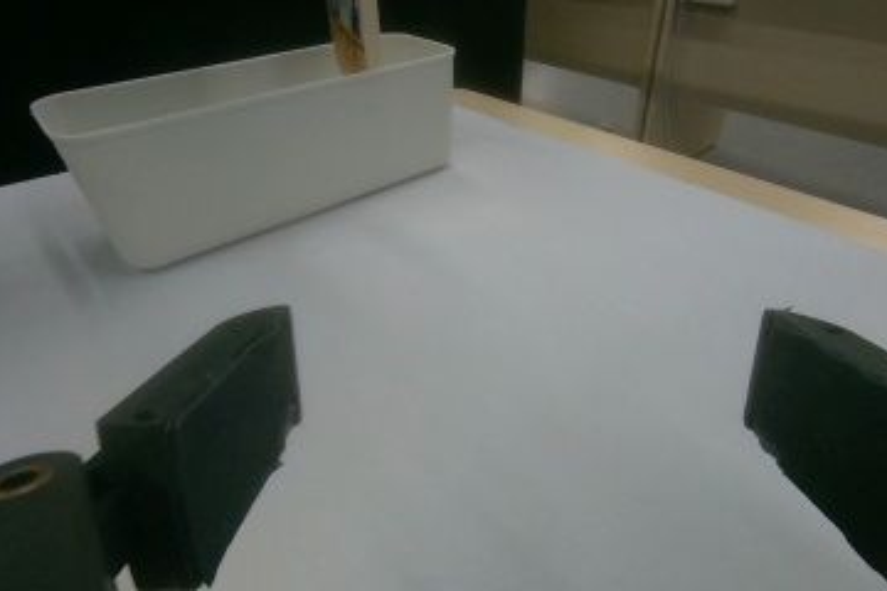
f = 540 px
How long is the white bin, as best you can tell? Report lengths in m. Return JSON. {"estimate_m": 0.254}
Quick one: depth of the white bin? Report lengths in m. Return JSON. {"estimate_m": 0.330}
